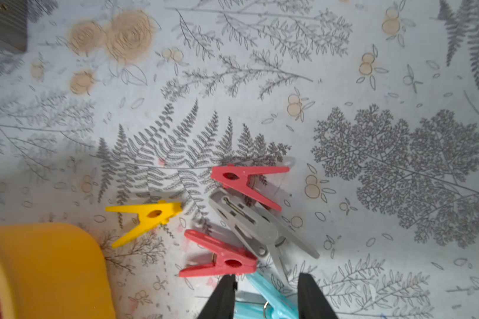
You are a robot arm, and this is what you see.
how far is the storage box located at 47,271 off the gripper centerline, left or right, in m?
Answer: Something like 0.124 m to the left.
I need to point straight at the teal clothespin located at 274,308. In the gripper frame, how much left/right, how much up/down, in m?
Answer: It's 0.005 m to the right and 0.047 m down.
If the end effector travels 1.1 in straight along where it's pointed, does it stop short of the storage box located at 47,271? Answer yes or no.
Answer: no
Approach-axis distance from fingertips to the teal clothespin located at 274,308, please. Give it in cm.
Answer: Looks like 1.8 cm.
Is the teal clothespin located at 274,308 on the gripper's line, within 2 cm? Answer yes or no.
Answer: no
